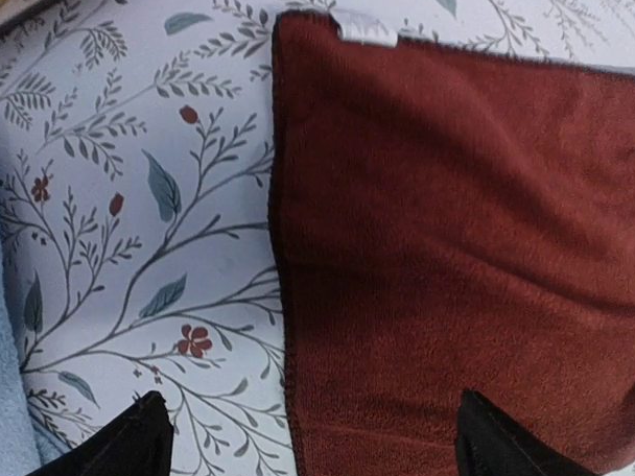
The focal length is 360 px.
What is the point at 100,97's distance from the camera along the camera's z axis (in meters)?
0.14

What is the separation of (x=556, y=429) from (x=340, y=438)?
12.1 cm

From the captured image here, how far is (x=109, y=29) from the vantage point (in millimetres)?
134

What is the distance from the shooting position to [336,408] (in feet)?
0.47

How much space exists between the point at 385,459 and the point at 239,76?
18.7 cm

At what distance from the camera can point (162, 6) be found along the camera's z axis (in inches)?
5.32

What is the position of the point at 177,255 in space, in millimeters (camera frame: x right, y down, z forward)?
(-58, 7, 140)

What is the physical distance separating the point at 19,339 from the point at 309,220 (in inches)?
6.58

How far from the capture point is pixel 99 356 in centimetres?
14.0

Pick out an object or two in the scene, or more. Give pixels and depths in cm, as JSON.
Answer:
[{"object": "white tag", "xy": [366, 28], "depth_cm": 13.9}]

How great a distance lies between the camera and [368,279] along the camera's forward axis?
141 millimetres

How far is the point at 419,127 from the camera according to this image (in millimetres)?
139

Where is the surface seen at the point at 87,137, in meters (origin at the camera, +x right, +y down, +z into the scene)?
(-0.106, -0.046, 0.136)

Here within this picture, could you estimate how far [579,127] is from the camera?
142 mm

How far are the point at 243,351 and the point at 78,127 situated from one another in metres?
0.13
